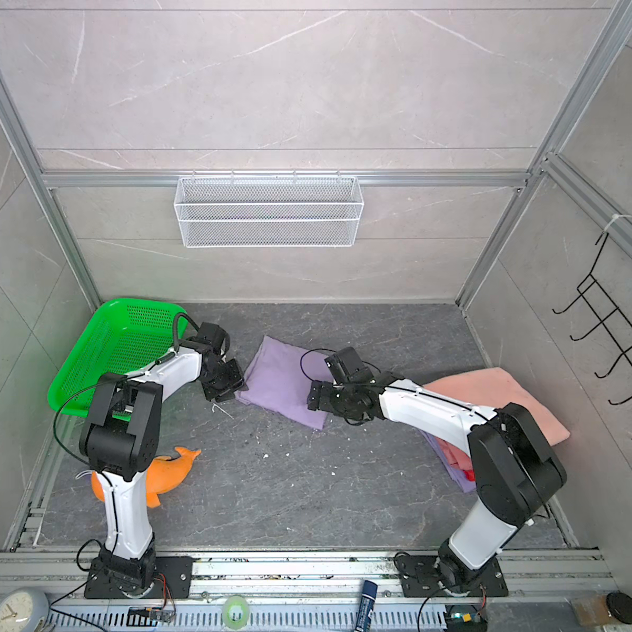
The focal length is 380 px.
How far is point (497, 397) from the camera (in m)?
0.924
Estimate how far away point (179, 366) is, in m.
0.657
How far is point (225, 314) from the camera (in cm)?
120.8
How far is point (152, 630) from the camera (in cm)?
70.4
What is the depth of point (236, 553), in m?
0.792
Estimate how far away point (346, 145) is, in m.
0.883
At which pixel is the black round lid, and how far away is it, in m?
(624, 609), 0.631 m
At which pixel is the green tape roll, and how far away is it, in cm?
(234, 600), 72.3 cm
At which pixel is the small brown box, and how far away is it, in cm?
(591, 610), 67.7 cm
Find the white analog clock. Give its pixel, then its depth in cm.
(20, 609), 68.4 cm
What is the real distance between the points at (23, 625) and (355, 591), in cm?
60.0
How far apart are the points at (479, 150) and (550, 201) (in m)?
0.210
